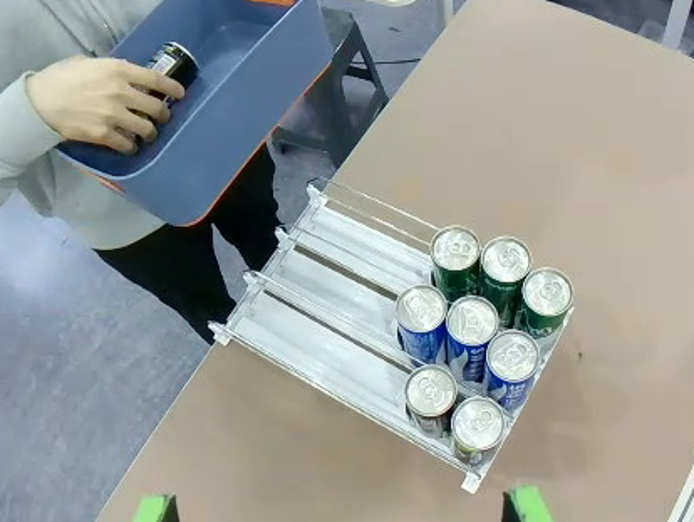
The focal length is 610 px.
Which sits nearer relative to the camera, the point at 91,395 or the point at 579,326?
the point at 579,326

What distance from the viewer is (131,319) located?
1841 mm

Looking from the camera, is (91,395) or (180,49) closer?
(180,49)

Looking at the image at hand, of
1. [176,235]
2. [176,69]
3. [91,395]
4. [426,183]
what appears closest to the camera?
[176,69]

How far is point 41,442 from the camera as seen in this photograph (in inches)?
66.91

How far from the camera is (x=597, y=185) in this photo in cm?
77.6

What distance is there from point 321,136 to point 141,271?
45.43 inches

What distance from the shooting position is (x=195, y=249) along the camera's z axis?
3.253 feet

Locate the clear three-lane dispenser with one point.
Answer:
[305,304]

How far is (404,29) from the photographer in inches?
86.13

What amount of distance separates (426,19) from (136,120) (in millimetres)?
1898

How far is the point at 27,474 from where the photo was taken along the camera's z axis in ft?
5.43

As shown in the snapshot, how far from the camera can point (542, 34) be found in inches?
36.09

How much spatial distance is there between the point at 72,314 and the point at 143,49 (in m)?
1.50

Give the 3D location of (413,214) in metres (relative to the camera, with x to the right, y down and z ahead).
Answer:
(0.088, -0.063, 0.801)

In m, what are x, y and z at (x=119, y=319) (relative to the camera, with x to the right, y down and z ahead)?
(-0.734, 0.181, 1.848)

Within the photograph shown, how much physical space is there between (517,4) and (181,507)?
0.94m

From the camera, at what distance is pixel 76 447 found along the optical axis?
1.67 meters
